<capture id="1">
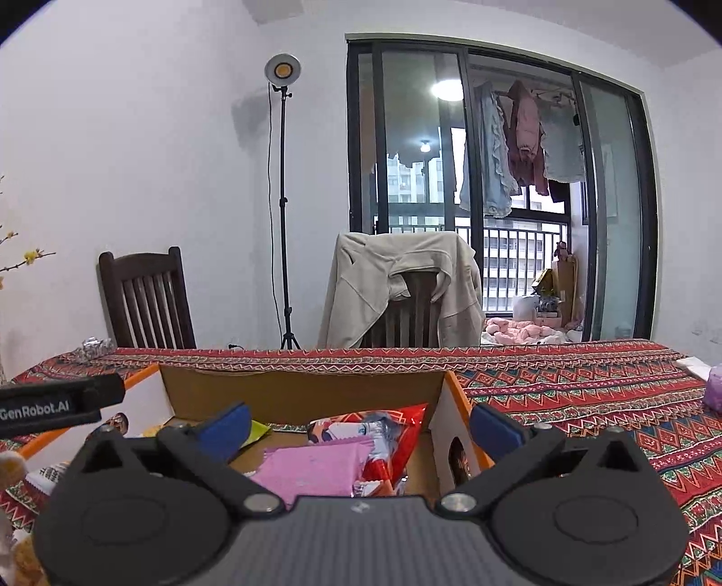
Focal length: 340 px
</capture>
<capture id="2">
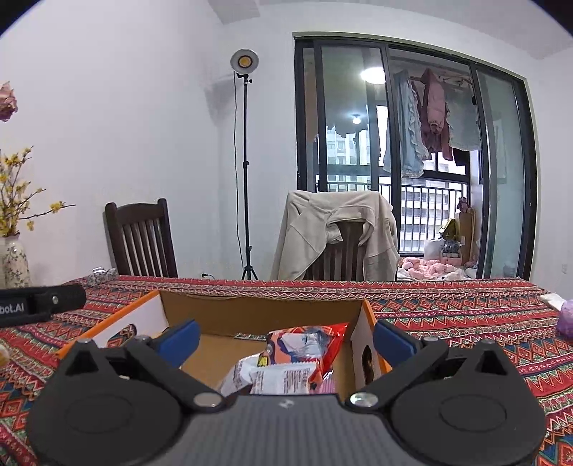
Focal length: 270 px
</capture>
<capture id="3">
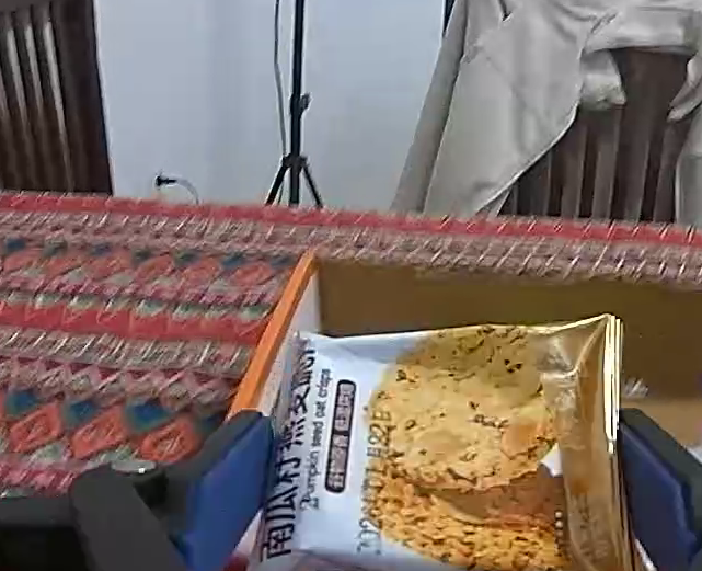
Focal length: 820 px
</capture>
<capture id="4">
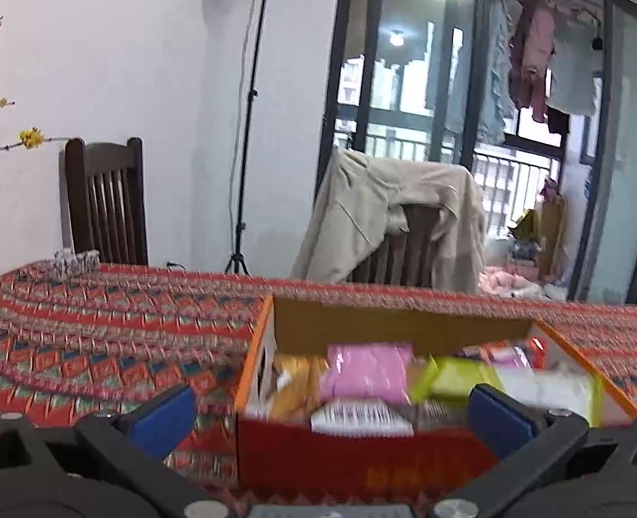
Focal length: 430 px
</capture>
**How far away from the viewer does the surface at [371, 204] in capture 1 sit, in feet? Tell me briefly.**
6.3 feet or so.

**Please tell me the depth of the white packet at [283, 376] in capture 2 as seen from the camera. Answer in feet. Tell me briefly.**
Close to 0.7 feet.

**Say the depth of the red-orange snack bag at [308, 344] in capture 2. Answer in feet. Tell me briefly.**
Looks like 0.9 feet.

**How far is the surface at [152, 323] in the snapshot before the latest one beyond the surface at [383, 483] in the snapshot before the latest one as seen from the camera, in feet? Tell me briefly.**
Estimated 1.2 feet.

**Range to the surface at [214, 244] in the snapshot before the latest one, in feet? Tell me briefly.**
2.1 feet from the camera.

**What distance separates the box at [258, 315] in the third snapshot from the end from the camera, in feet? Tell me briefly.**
Approximately 1.2 feet.

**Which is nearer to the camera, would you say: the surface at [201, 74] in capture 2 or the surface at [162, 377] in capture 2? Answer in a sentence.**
It looks like the surface at [162, 377] in capture 2 is nearer.

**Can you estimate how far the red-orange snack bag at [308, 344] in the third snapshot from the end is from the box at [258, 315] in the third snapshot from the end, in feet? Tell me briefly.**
Straight line: 0.4 feet.

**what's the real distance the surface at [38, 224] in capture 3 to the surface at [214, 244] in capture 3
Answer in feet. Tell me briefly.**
~0.5 feet

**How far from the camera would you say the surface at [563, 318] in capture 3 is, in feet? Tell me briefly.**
1.4 feet.

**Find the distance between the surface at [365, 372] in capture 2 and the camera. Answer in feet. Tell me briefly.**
Roughly 0.9 feet from the viewpoint.

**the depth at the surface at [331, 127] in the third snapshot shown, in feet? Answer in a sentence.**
The depth is 6.1 feet.

